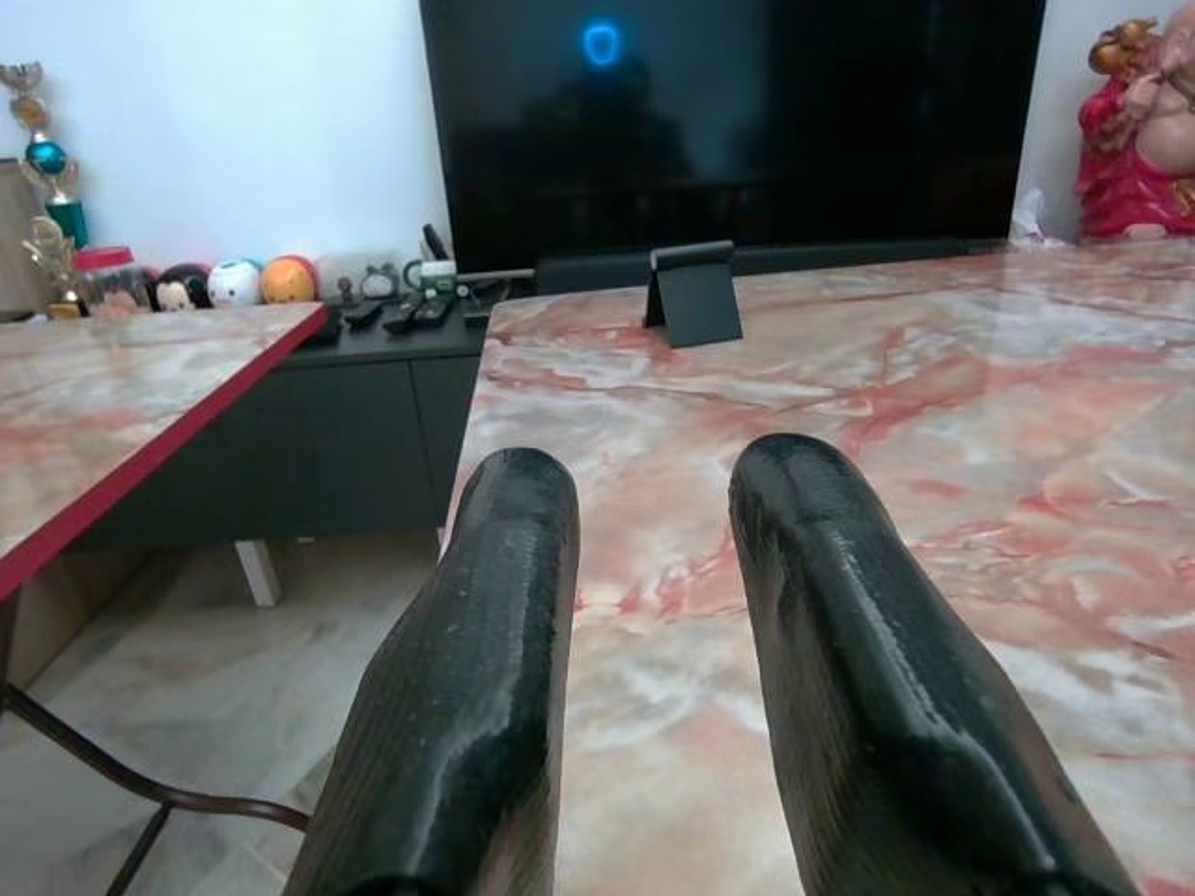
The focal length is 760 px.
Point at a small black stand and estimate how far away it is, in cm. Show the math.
Position in the image: (691, 299)
Edges: (685, 247), (695, 344)
Span in pixels = √((695 - 685)² + (344 - 247)²) = 98 px
Actual span ≈ 8.2 cm
Depth = focal length · actual span / span in pixels = 760 · 8.2 / 98 = 63.6 cm
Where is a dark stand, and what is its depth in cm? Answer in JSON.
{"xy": [19, 700], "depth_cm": 87.5}
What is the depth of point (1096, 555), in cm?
32.6
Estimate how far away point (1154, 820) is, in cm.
21.2
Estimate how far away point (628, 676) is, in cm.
28.1
